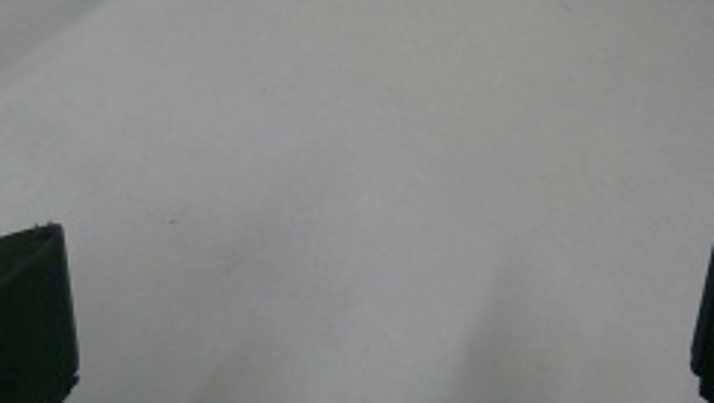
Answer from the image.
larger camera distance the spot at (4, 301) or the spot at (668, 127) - The spot at (668, 127).
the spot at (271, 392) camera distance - 5.1 inches.
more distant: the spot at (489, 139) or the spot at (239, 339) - The spot at (489, 139).
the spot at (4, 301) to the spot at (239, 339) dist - 2.7 inches.
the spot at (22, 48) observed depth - 6.9 inches.
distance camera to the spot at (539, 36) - 8.8 inches.
